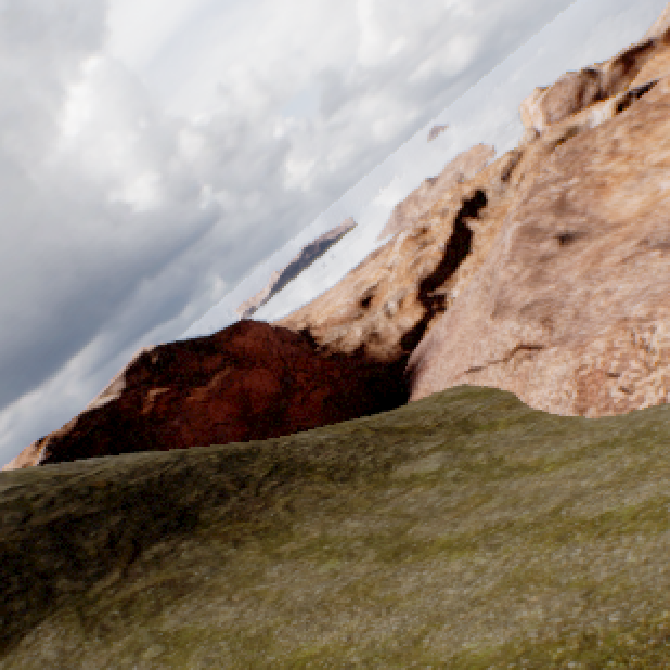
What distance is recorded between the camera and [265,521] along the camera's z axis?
14.2m

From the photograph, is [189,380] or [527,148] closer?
[189,380]

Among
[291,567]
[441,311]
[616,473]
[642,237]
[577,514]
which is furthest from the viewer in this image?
[441,311]

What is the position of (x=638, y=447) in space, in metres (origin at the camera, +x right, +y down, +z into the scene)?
(4.77, 1.84, 10.91)

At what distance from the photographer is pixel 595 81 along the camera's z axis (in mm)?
73067

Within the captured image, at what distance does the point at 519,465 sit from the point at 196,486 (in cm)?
760

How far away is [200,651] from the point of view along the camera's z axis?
9752 mm

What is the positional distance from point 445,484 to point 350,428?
20.9 ft

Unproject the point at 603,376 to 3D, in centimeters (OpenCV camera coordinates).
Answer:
(559, 97, 1471)

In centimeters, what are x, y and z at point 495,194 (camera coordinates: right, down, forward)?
(1176, -984, 5421)

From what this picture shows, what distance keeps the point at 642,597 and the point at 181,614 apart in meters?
8.02

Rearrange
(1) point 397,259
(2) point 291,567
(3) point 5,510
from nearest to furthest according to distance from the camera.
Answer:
(2) point 291,567 → (3) point 5,510 → (1) point 397,259

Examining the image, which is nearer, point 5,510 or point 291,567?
point 291,567

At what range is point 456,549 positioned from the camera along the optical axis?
9846 millimetres

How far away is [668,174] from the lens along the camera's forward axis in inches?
1094

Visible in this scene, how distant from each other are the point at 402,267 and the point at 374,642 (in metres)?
44.0

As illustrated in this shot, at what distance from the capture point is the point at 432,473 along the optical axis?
1460cm

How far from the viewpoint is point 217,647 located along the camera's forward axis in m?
9.67

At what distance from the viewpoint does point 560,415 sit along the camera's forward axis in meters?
15.4

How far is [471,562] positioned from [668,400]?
5.97 metres

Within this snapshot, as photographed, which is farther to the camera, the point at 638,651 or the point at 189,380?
the point at 189,380

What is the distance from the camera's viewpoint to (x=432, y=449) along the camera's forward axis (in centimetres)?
1636

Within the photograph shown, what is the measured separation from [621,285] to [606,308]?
1.16 meters
